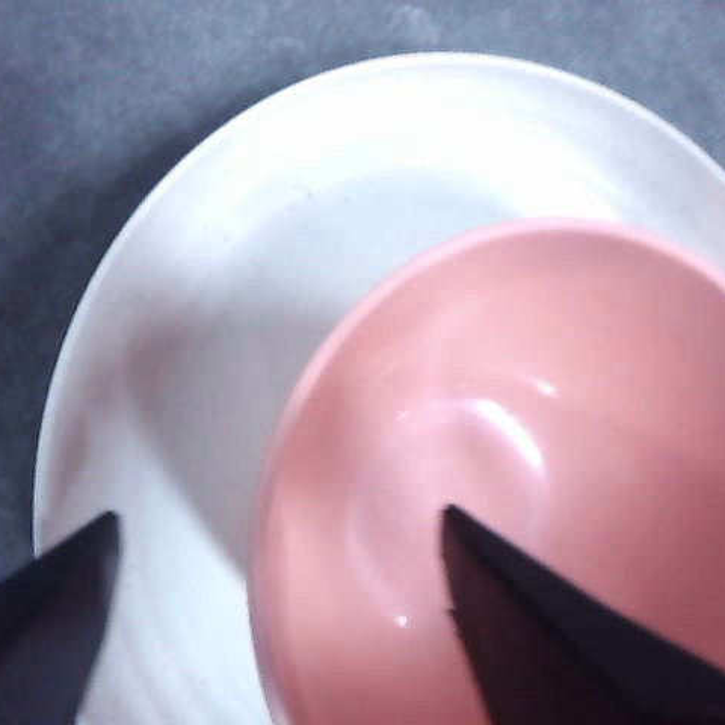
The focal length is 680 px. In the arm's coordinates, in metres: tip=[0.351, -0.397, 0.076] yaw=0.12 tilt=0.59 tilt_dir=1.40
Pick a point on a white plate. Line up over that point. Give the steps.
White plate: pixel (384, 157)
Where the gripper would land: (284, 527)
Error right in the image ≈ 0.030 m
Error up in the image ≈ 0.090 m
Image right, in the arm's axes = (cos(yaw), sin(yaw)) = (cos(0.12), sin(0.12)) = (0.993, 0.120)
Image up, in the arm's axes = (-sin(yaw), cos(yaw)) = (-0.120, 0.993)
Move = error right × image right + error up × image up = 0.030 × (0.993, 0.120) + 0.090 × (-0.120, 0.993) = (0.019, 0.093) m
Goal = tip + move = (0.351, -0.397) + (0.019, 0.093) = (0.370, -0.304) m
Distance to move = √(0.019² + 0.093²) = 0.095 m
Already lined up (within 0.02 m)? 0.095 ≥ 0.02, so no
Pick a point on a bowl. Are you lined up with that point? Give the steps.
Bowl: pixel (549, 376)
Where the gripper would land: (284, 527)
Error right in the image ≈ 0.069 m
Error up in the image ≈ 0.034 m
Image right, in the arm's axes = (cos(yaw), sin(yaw)) = (cos(0.12), sin(0.12)) = (0.993, 0.120)
Image up, in the arm's axes = (-sin(yaw), cos(yaw)) = (-0.120, 0.993)
Move = error right × image right + error up × image up = 0.069 × (0.993, 0.120) + 0.034 × (-0.120, 0.993) = (0.064, 0.042) m
Goal = tip + move = (0.351, -0.397) + (0.064, 0.042) = (0.415, -0.355) m
Distance to move = √(0.064² + 0.042²) = 0.077 m
Lined up (within 0.02 m)? 0.077 ≥ 0.02, so no
